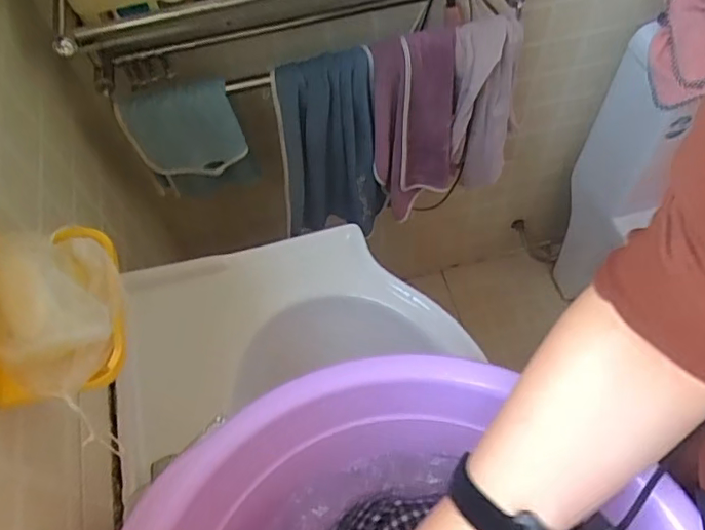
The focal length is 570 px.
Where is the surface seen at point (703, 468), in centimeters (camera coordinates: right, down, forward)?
(22.7, 13.2, 36.7)

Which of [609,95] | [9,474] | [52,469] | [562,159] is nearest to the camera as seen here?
[9,474]

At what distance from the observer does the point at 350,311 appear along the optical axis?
69.9cm

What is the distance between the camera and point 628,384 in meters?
0.30

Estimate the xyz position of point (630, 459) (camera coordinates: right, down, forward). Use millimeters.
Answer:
(155, 108, 316)

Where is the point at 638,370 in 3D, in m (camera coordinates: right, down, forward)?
(0.151, 0.056, 0.301)

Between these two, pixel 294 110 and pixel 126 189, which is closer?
pixel 294 110

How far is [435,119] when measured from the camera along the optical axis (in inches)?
33.00

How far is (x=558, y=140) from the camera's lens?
1189 millimetres

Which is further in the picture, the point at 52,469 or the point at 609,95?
the point at 609,95

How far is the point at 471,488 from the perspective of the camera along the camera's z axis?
345mm

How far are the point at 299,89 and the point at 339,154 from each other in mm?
131

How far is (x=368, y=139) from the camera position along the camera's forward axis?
85.0cm

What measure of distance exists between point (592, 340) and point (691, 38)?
779 millimetres

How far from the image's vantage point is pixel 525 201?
4.421 ft

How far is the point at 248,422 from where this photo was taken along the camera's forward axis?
0.46 m

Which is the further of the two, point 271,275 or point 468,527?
point 271,275

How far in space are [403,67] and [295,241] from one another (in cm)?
28.0

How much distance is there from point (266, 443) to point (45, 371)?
174mm

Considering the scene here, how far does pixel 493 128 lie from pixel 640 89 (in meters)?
0.33

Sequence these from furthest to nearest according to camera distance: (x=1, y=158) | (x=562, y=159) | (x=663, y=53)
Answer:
1. (x=562, y=159)
2. (x=663, y=53)
3. (x=1, y=158)

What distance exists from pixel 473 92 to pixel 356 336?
0.38m

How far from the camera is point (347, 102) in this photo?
79.2cm
